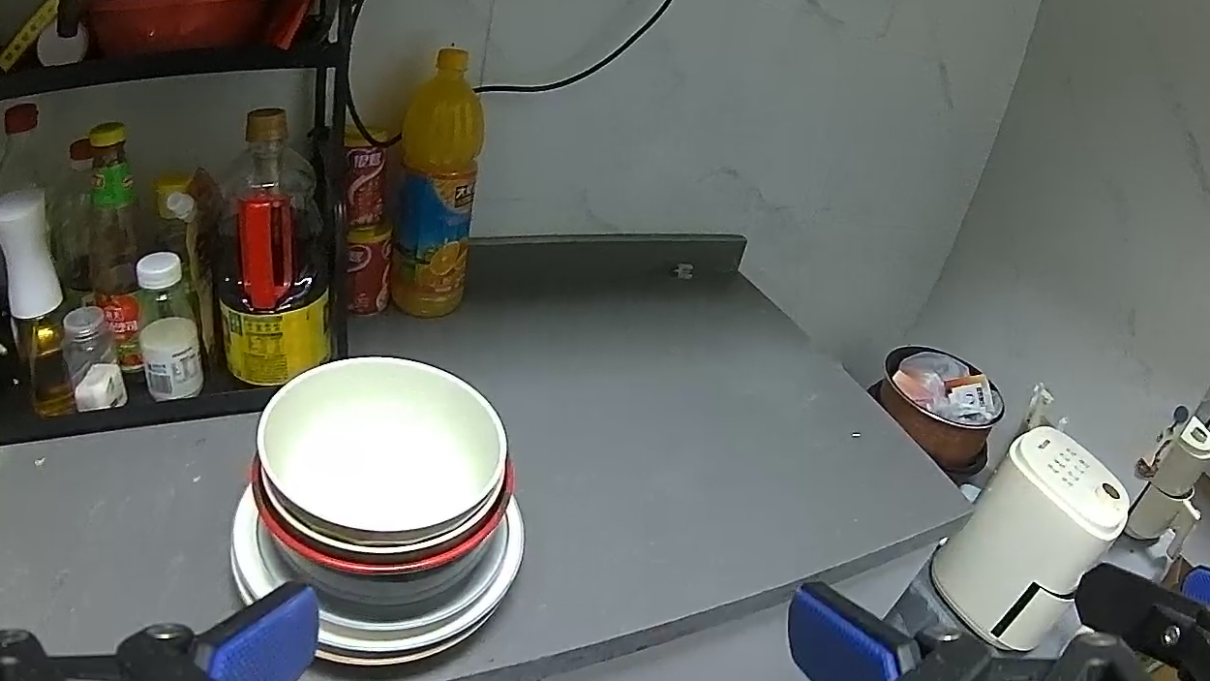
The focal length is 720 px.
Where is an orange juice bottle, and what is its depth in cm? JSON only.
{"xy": [442, 131], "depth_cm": 64.5}
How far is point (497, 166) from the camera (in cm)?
78.6
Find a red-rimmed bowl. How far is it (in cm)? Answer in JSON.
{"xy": [281, 529], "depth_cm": 39.0}
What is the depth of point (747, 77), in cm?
82.9
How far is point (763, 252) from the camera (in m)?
1.04
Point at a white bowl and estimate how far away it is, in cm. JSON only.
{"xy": [378, 449], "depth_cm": 47.6}
